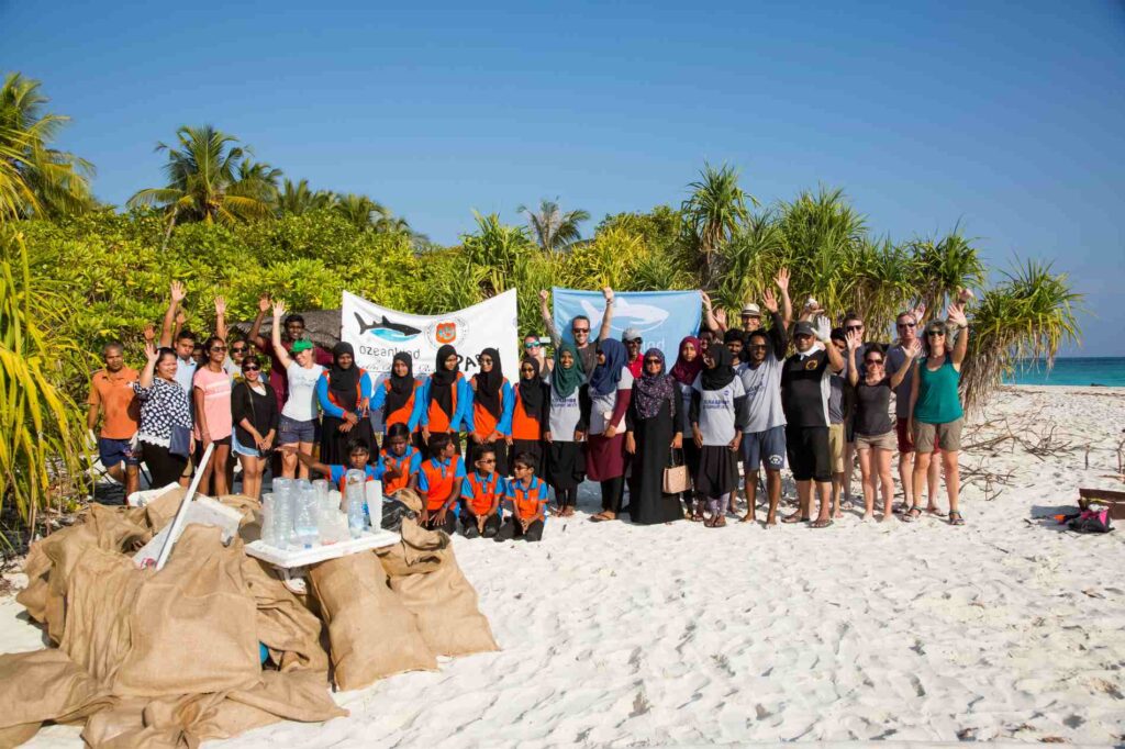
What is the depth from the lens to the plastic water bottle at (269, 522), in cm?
405.5
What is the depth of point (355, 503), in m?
4.215
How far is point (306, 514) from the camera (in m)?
4.059
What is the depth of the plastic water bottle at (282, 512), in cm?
401.6
